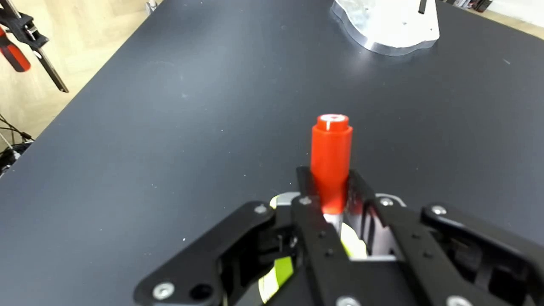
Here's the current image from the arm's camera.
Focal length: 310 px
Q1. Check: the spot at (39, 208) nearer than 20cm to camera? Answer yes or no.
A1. No

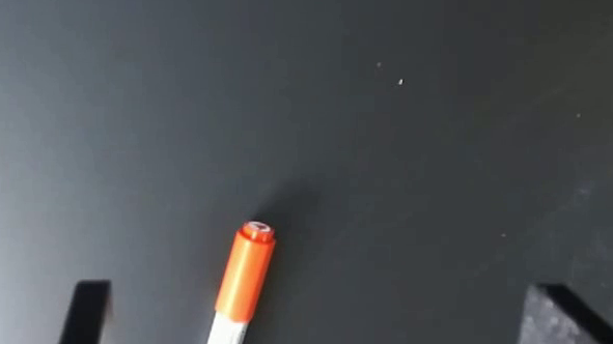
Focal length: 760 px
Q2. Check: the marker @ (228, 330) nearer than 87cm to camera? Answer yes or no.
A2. Yes

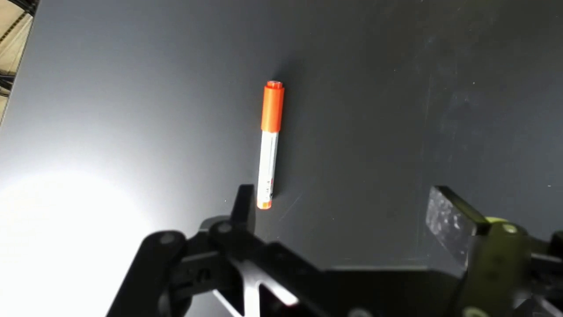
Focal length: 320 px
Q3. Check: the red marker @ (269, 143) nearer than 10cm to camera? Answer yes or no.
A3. No

